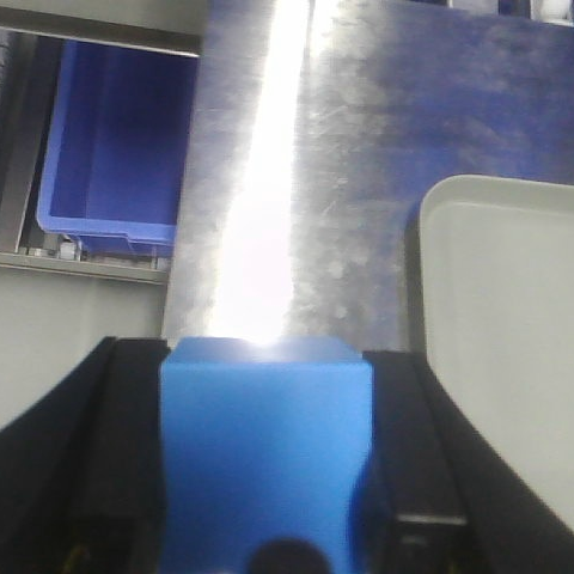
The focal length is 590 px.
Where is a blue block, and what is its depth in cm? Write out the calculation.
Pixel: (266, 423)
Endpoints: (164, 456), (368, 456)
Apparent size = 368 - 164 = 204 px
Physical size ≈ 3.1 cm
Distance from the camera = focal length · physical size / apparent size = 590 · 3.1 / 204 = 9.0 cm
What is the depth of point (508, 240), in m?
0.333
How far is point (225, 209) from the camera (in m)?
0.328
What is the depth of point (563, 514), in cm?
27.9
